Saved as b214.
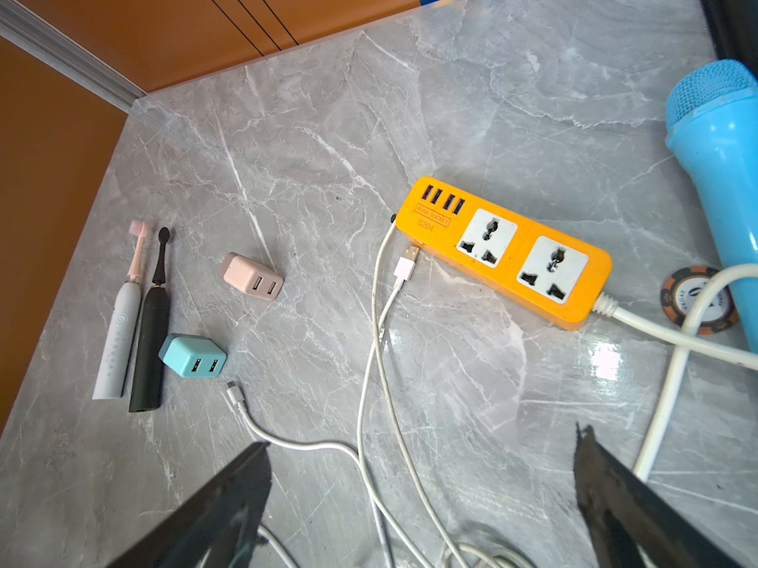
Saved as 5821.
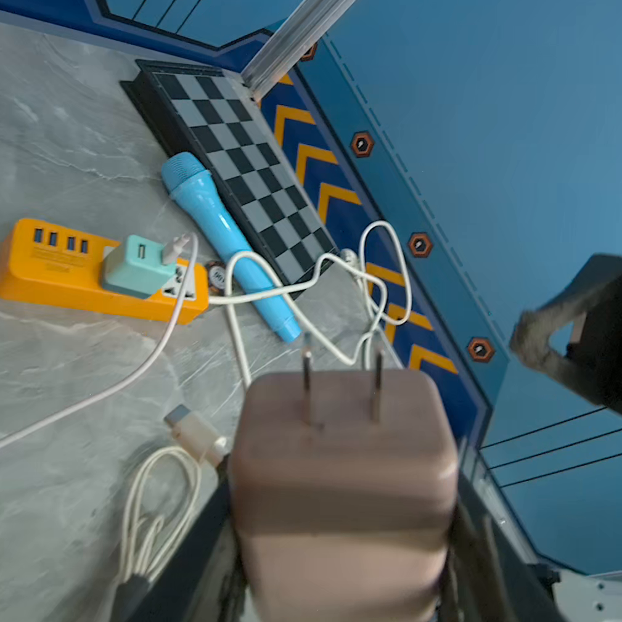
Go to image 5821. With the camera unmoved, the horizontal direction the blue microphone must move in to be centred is right.
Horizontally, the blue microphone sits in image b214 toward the right.
